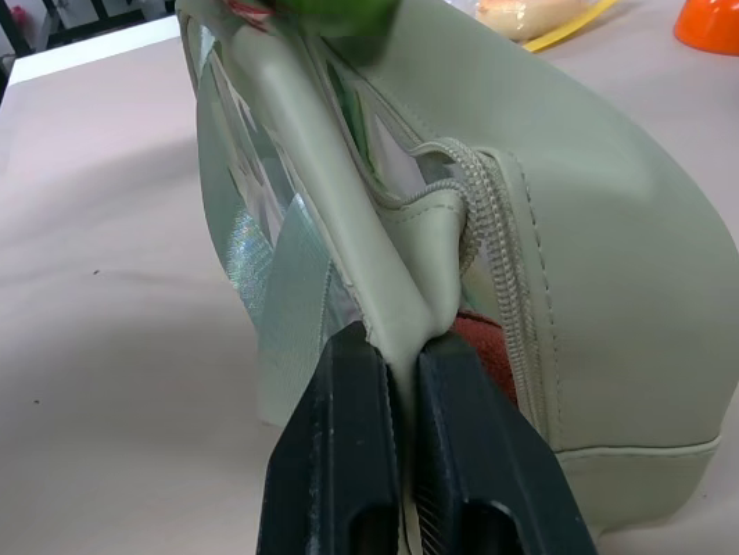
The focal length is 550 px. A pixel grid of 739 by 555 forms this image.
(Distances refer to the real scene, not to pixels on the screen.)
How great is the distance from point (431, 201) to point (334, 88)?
0.041 meters

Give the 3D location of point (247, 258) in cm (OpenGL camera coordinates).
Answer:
(-4.1, 0.6, -18.1)

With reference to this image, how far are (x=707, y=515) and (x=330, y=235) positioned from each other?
176mm

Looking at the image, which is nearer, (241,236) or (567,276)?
(567,276)

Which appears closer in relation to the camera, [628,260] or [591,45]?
[628,260]

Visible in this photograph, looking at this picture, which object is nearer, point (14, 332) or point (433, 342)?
point (433, 342)

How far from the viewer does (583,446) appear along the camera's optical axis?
10.7 cm

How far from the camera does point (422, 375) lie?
0.247ft

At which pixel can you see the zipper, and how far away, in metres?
(499, 240), 0.090 metres

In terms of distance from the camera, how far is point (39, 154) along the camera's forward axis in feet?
1.518

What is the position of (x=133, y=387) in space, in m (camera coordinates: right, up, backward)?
(-0.115, -0.054, -0.259)

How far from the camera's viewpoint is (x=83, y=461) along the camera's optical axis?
9.16 inches

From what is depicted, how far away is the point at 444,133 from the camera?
11.7cm

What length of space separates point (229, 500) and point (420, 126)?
165mm

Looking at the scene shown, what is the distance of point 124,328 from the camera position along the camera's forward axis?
0.953 ft

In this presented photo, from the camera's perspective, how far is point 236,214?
0.186 m

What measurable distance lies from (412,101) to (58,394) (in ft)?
0.781

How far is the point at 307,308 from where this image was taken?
137mm
